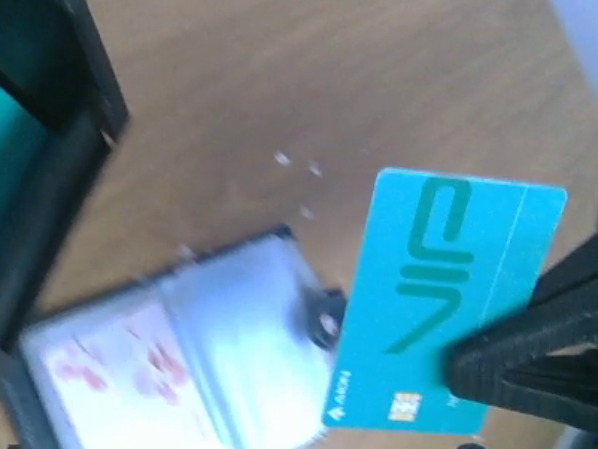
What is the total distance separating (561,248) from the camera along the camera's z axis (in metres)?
0.472

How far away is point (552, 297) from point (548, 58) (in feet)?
1.297

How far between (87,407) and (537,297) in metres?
0.163

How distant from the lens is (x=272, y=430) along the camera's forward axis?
0.264 metres

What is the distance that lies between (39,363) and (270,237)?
0.422 ft

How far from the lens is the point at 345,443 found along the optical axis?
303 mm

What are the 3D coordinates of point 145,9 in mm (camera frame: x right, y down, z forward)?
(-75, -104, 285)

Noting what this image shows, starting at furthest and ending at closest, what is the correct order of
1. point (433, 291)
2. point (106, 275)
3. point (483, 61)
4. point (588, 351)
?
point (483, 61)
point (106, 275)
point (588, 351)
point (433, 291)

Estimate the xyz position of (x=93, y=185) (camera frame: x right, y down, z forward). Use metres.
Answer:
(-0.077, -0.015, 0.214)

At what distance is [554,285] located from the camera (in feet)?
0.607

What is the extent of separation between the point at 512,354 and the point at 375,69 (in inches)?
9.68

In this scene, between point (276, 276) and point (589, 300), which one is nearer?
point (589, 300)

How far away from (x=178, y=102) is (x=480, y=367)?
186 millimetres

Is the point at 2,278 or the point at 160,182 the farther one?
the point at 160,182

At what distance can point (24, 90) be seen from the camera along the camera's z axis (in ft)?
0.709

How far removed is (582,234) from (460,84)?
0.552ft

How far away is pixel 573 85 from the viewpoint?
0.539 metres

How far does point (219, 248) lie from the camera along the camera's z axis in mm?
281

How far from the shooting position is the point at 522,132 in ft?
1.551

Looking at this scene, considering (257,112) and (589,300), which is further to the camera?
(257,112)

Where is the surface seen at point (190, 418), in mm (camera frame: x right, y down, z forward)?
(-46, 82, 239)

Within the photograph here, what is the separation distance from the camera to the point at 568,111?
524mm

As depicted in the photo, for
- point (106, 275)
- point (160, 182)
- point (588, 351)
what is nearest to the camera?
point (588, 351)
